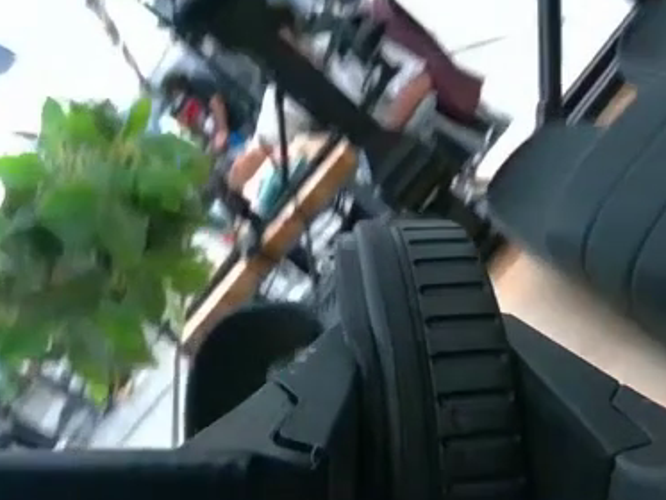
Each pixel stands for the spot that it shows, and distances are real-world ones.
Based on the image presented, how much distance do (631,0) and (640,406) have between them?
744 millimetres

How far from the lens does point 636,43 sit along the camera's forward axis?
314 mm

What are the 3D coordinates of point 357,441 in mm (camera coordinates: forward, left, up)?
(80, -4, -26)

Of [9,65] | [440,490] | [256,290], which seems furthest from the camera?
[9,65]

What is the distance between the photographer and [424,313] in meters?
0.08

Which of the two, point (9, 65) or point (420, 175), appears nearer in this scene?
point (420, 175)

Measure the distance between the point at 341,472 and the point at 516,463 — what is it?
2.5 centimetres

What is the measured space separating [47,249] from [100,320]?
0.175 feet

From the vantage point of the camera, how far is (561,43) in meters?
0.64

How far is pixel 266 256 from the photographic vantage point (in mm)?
1647

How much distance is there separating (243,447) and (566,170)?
261mm

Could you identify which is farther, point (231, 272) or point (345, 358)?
point (231, 272)

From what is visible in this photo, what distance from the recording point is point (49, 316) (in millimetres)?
363

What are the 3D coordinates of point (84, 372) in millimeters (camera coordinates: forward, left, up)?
(379, 155, -77)

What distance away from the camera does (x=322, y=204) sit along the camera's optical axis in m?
1.65

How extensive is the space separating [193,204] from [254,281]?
50.22 inches

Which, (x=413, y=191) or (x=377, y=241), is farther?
(x=413, y=191)

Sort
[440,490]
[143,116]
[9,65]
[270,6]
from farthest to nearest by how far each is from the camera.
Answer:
[9,65], [270,6], [143,116], [440,490]

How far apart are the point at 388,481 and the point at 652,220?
0.506ft

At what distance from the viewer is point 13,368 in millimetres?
365

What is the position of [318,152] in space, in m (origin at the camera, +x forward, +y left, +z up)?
(1.820, 0.041, 0.304)

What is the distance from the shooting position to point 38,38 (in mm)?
3689

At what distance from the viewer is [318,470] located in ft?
0.19
